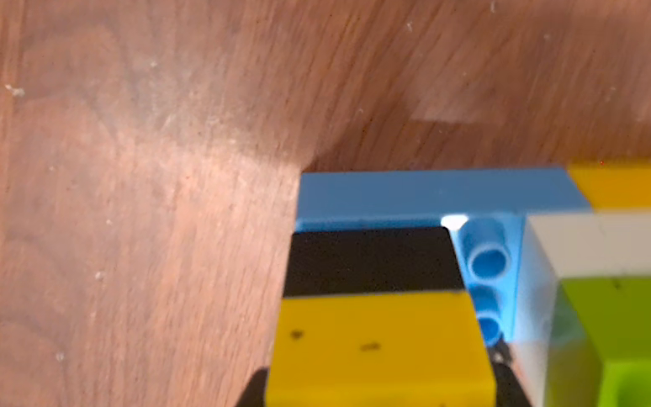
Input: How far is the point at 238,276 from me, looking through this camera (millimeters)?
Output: around 146 mm
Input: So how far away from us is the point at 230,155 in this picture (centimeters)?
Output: around 13.1 cm
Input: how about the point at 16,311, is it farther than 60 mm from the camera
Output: yes
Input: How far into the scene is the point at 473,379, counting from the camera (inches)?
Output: around 2.9 in
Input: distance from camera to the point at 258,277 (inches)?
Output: around 5.8 in
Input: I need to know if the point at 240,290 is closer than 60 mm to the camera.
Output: no
